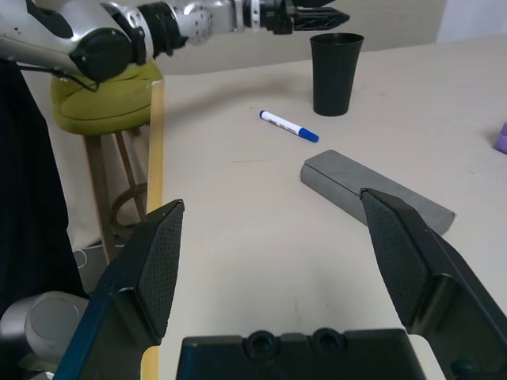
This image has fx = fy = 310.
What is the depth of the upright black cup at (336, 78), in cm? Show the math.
Actual size ≈ 13.5 cm
Edge pixels: (336, 33), (336, 115)
Apparent size = 115 − 33 = 82 px
Depth = focal length × actual size ÷ apparent size = 310 × 13.5 ÷ 82 = 51.0 cm
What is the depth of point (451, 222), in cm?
29.5
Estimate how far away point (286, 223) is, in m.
0.332
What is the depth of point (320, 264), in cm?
28.7
